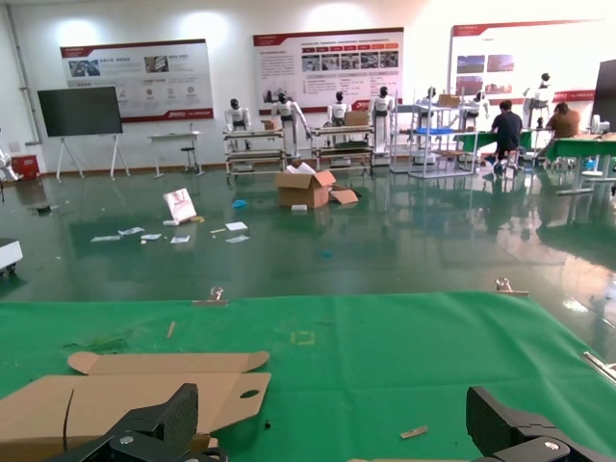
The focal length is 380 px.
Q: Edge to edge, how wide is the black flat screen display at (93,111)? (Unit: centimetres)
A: Somewhere near 78.5 centimetres.
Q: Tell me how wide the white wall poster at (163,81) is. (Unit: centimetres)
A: Best guess: 129.3 centimetres.
